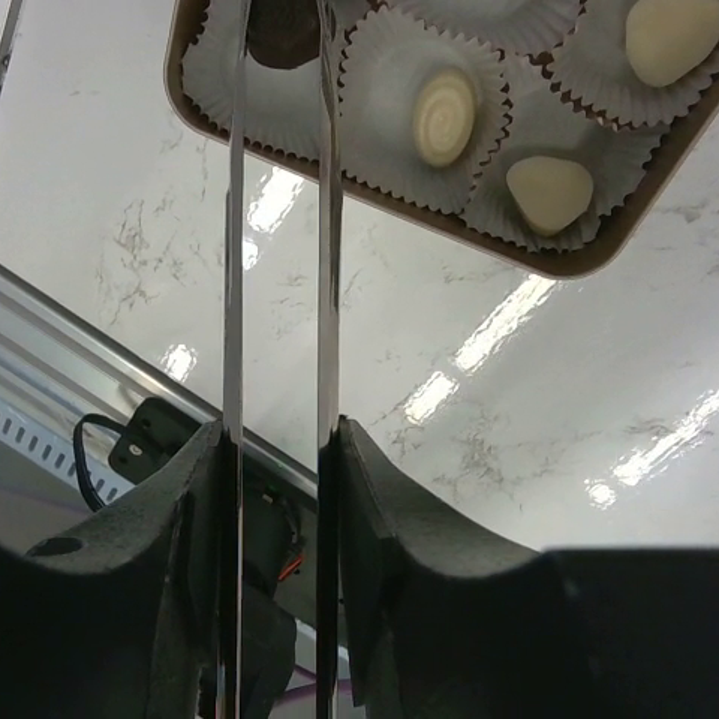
The along-axis distance from the fingertips to the tan box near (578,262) works out to 9.4 cm.
To line the gripper up with the tan box, it needs to move 11.6 cm right.
